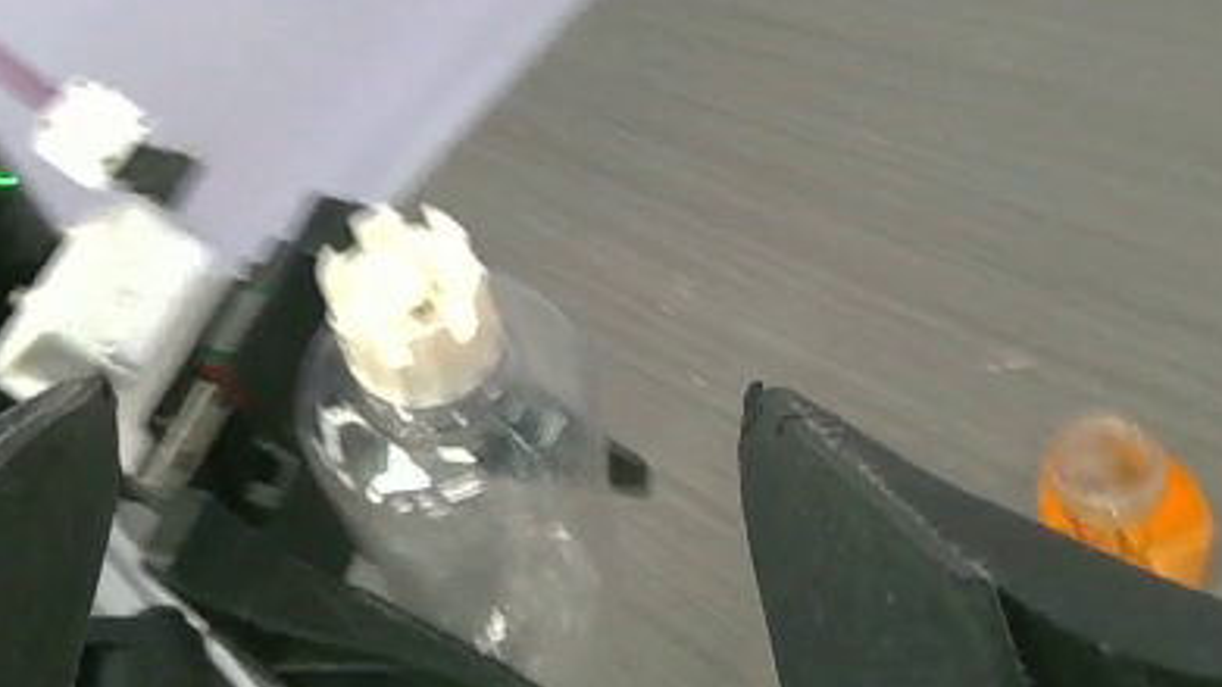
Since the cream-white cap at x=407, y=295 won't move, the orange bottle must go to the left in the image to meet it.
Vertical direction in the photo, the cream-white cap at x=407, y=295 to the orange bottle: down.
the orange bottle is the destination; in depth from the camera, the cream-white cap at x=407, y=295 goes farther
